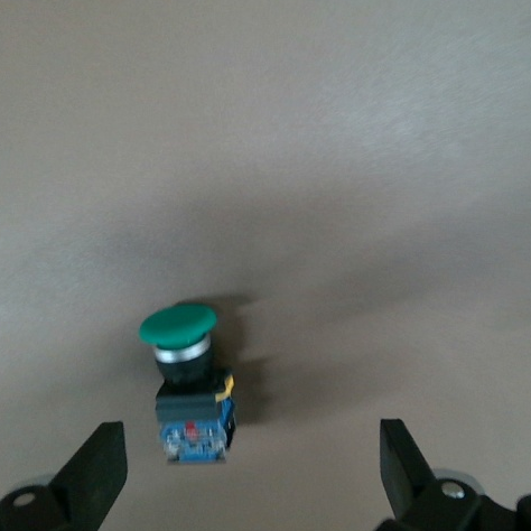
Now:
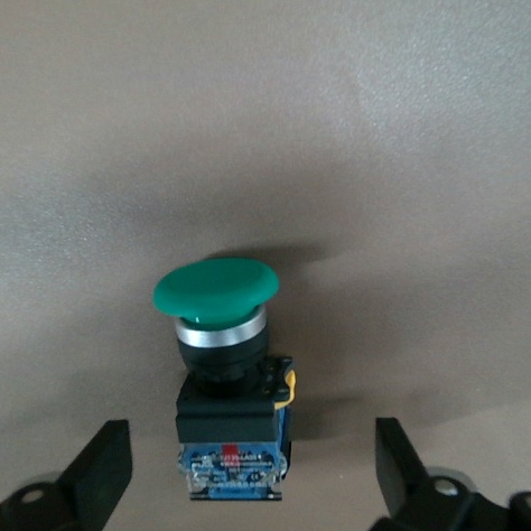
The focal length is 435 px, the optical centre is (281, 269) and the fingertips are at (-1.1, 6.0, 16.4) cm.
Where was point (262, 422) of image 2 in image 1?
[210, 409]
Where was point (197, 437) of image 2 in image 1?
[169, 419]
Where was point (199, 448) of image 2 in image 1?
[171, 426]
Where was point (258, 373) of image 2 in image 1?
[206, 377]
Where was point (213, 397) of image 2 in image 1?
[179, 393]
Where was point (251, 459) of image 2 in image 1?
[204, 433]
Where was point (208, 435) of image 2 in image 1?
[176, 418]
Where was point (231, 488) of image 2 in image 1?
[193, 455]
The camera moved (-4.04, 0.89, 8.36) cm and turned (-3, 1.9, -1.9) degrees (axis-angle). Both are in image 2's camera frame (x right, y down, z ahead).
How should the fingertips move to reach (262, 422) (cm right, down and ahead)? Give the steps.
Same point in image 1: (210, 409)
Lens distortion: small
Without the rotation = (210, 409) rotated by (3, -1.9, 1.9) degrees = (192, 382)
Disparity in x = 192 - 262 = -70 px
Pixels from centre = 192 - 281 = -89 px
Depth = (focal length * move right - pixels from centre * move ahead) / disparity = (435 * (-4.04) - (-89) * 8.36) / (-70) = (-1757.4 - (-744.04)) / (-70) = -1013.36 / (-70) = 14.5 cm
Right of the camera = (x - centre x) * depth / focal length = (262 - 281) * 14.5 / 435 = -0.6 cm
Down from the camera = (y - centre y) * depth / focal length = (422 - 269) * 14.5 / 435 = 5.1 cm
From the fingertips = (right, down, depth) - fingertips = (-0.6, 5.1, 14.5) - (-1.1, 6.0, 16.4) = (0.5, -0.9, -1.9) cm
Between the fingers? maybe
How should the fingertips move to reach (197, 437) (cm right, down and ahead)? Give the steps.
Same point in image 1: (169, 419)
Lens distortion: small
Without the rotation = (169, 419) rotated by (3, -1.9, 1.9) degrees = (151, 391)
Disparity in x = 151 - 197 = -46 px
Pixels from centre = 151 - 281 = -130 px
Depth = (focal length * move right - pixels from centre * move ahead) / disparity = (435 * (-4.04) - (-130) * 8.36) / (-46) = (-1757.4 - (-1086.8)) / (-46) = -670.6 / (-46) = 14.6 cm
Right of the camera = (x - centre x) * depth / focal length = (197 - 281) * 14.6 / 435 = -2.8 cm
Down from the camera = (y - centre y) * depth / focal length = (437 - 269) * 14.6 / 435 = 5.6 cm
From the fingertips = (right, down, depth) - fingertips = (-2.8, 5.6, 14.6) - (-1.1, 6.0, 16.4) = (-1.7, -0.4, -1.8) cm
Between the fingers? yes
